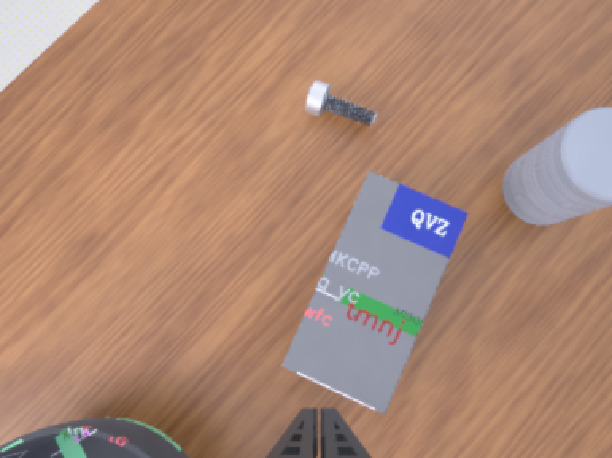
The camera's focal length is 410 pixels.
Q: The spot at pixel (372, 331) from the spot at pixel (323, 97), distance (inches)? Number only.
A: 5
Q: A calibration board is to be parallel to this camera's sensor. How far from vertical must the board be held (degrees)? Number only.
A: 80
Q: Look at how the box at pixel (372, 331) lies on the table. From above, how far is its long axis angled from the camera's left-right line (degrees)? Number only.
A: 65
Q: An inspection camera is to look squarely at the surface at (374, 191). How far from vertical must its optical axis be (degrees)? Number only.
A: 0
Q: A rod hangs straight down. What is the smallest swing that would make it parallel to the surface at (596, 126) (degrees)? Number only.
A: 90
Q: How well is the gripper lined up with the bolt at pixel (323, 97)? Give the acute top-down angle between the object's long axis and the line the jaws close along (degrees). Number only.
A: 22
